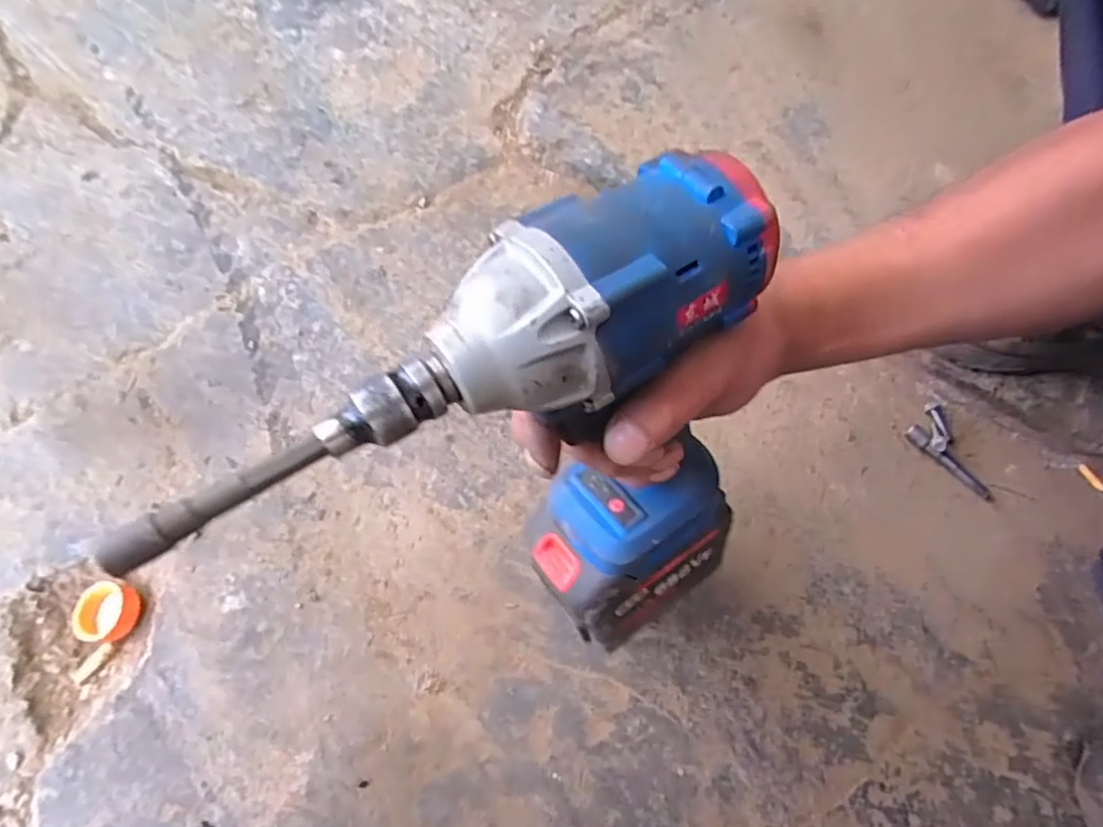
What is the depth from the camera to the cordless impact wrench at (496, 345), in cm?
28.6
